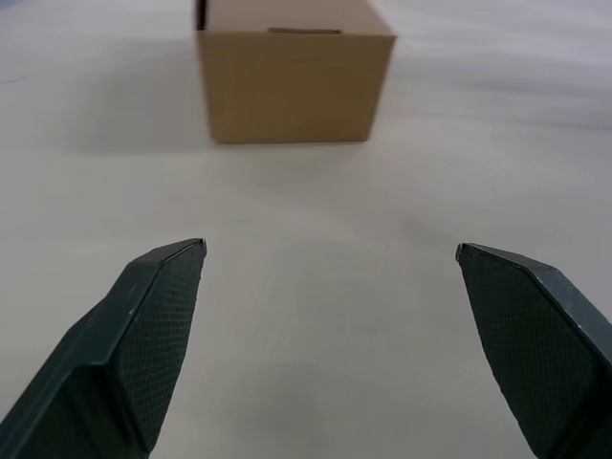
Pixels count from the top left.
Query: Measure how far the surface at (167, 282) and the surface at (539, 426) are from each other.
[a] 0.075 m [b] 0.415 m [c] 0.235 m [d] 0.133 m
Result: [a]
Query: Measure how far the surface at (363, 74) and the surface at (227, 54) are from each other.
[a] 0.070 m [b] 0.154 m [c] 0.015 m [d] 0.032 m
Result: [a]
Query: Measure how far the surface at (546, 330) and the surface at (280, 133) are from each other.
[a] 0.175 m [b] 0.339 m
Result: [a]
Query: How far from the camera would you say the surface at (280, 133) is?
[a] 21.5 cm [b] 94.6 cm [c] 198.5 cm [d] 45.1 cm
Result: [a]
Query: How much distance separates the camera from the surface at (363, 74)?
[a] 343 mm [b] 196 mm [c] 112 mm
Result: [b]
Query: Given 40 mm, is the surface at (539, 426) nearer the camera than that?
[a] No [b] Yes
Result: [a]
